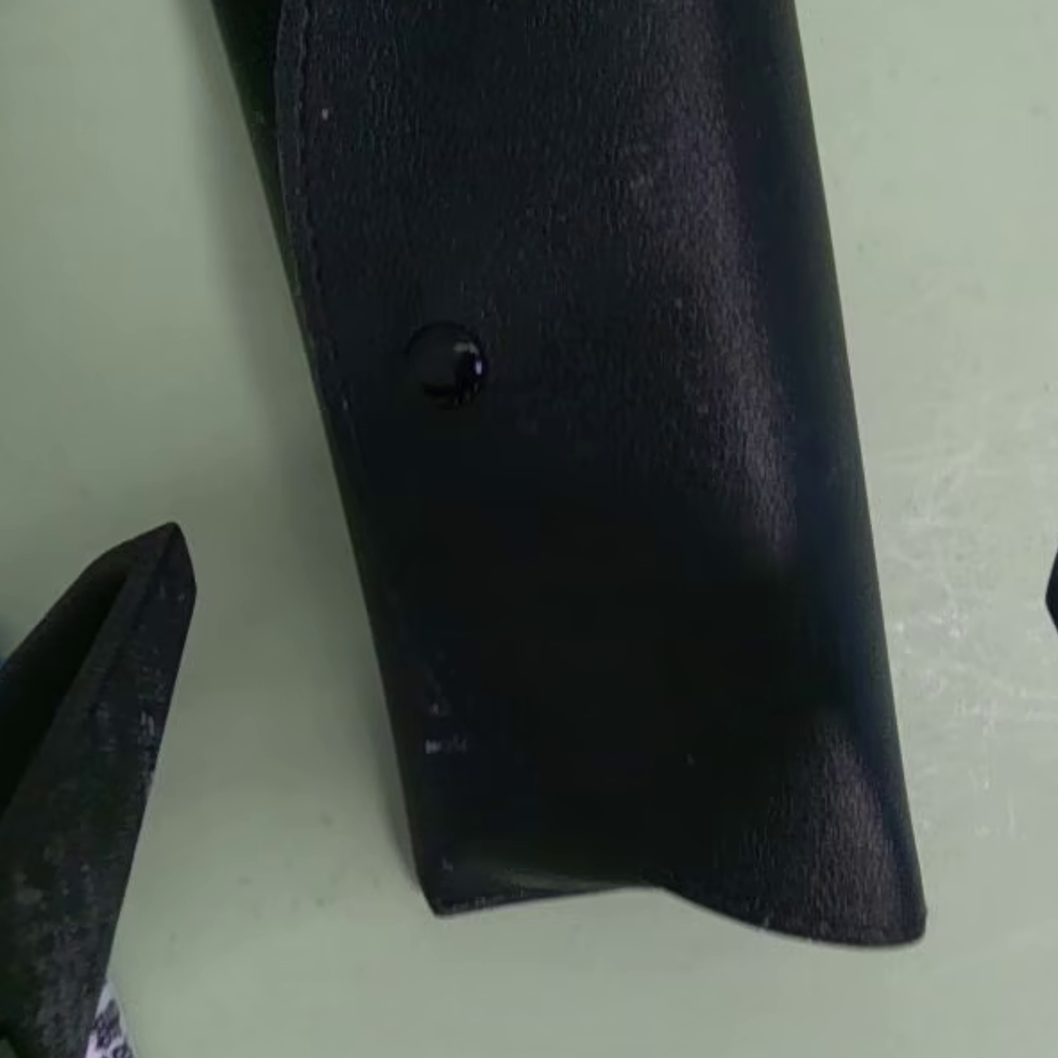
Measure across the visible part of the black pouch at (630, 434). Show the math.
Physical size ≈ 6.5 cm
Edges: (339, 480), (850, 400)
Size in the image = √((850 − 339)² + (480 − 400)²) = 517 px
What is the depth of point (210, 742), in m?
0.179
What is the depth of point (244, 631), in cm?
17.6
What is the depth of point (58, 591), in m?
0.173
